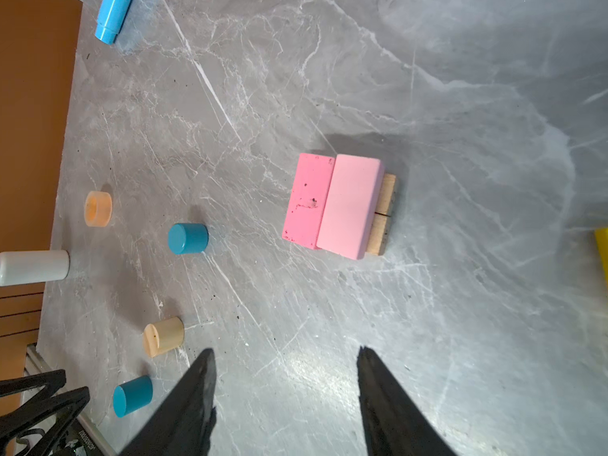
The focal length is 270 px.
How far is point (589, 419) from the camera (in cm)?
12.8
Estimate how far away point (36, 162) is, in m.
0.53
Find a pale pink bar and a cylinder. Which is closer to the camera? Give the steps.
Pale pink bar: at (358, 172), depth ≈ 17.0 cm
Cylinder: at (161, 338), depth ≈ 27.1 cm
Compare the depths: 17.0 < 27.1
Closer: pale pink bar
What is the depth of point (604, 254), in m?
0.12
